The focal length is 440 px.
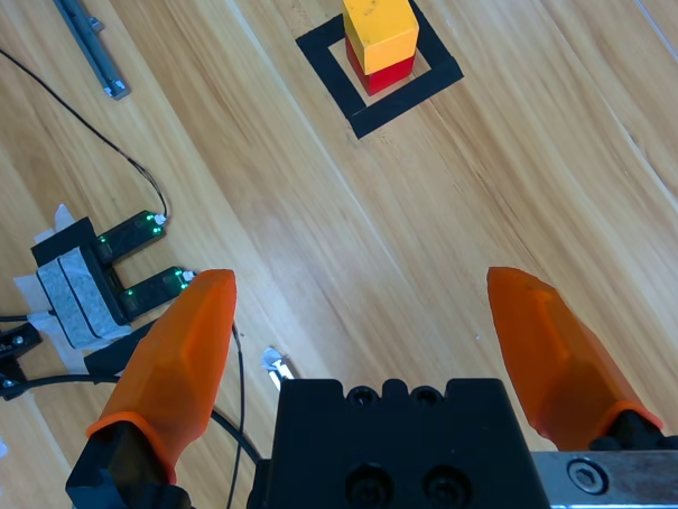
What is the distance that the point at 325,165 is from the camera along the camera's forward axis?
1.192 ft

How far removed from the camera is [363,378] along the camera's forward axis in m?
0.352

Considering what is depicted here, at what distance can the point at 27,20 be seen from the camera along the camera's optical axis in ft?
1.258

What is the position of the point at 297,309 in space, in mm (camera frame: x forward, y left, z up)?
(358, 34, -45)

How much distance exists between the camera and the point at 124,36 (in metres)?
0.379

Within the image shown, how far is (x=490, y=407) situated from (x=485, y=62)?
0.353 metres

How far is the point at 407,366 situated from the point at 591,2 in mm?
336

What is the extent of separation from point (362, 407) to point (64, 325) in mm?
350

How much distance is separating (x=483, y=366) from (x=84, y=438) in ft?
1.087

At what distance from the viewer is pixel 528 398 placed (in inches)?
4.56

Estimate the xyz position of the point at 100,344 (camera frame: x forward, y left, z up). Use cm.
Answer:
(35.7, 19.4, -7.3)

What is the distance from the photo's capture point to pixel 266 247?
36.2 cm

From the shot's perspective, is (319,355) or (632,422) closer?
(632,422)

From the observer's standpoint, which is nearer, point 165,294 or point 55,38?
point 165,294

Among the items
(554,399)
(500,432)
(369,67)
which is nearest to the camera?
(500,432)

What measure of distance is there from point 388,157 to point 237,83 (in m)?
0.142

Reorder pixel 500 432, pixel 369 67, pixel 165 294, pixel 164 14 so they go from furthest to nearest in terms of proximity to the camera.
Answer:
pixel 164 14 > pixel 165 294 > pixel 369 67 > pixel 500 432

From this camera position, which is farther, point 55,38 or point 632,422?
point 55,38

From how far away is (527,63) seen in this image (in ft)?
1.180

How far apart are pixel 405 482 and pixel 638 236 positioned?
1.206ft

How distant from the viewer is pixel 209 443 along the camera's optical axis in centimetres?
35.4

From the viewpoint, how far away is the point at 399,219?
14.08 inches

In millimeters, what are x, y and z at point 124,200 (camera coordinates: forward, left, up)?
(370, 180, 46)
